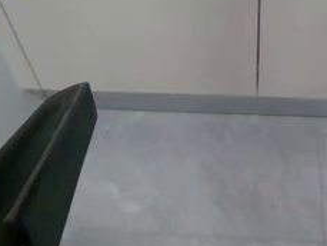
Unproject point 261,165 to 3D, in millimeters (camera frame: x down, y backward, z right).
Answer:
(84, -905, 201)

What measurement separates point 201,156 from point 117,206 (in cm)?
19.1

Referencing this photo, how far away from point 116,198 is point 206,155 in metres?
0.195

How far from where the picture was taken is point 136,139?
3.227 ft

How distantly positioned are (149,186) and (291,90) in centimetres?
32.9

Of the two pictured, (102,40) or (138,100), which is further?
(138,100)

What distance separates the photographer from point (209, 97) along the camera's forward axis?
969 mm

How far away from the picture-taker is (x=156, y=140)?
975 millimetres

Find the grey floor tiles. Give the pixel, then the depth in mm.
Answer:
(250, 209), 849 mm

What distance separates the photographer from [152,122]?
1007 millimetres

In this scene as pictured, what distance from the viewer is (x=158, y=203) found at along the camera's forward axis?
0.884 m

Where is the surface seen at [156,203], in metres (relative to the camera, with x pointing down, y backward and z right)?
(0.152, -0.884, -0.007)

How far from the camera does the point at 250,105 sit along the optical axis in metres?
0.969

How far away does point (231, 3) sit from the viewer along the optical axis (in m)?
0.709

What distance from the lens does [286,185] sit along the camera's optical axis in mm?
867

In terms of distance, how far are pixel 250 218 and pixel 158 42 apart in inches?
14.05
